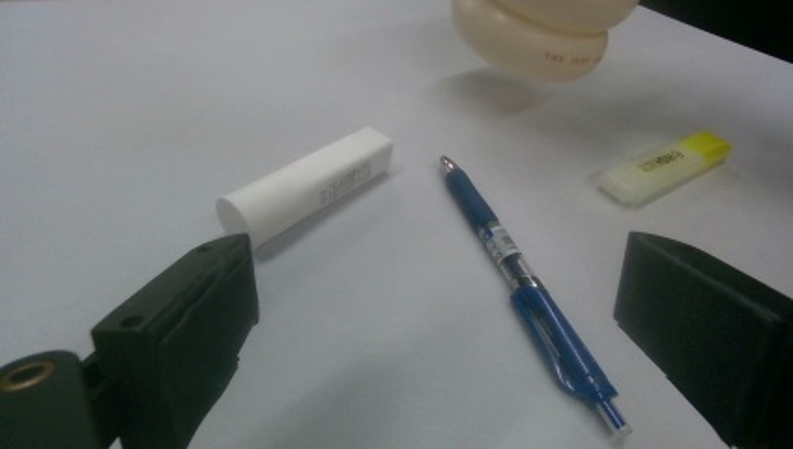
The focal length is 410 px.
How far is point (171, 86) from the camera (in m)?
0.250
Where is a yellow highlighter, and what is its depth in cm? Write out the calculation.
Pixel: (666, 167)
Edge pixels: (657, 149), (673, 187)
Size in the image = √((673 − 657)² + (187 − 149)²) = 41 px
Physical size ≈ 2.5 cm
Depth = focal length × physical size ÷ size in the image = 410 × 2.5 ÷ 41 = 25.0 cm
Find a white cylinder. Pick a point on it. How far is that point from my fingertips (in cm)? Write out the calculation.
Where the fingertips would meet: pixel (431, 251), depth ≈ 11.4 cm
White cylinder: pixel (305, 184), depth ≈ 17.7 cm
Ahead = object depth − fingertip depth = 17.7 − 11.4 = 6.3 cm
Right of the fingertips ≈ -4.9 cm
Down from the fingertips ≈ -2.5 cm
Total distance = √(ahead² + right² + down²) = √(6.3² + (-4.9)² + (-2.5)²) = 8.4 cm
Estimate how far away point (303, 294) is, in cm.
16.1
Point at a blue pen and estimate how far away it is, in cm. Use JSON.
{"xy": [522, 281], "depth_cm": 17.0}
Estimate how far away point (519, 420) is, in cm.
13.8
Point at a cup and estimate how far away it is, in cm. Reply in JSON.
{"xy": [537, 36], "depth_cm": 22.0}
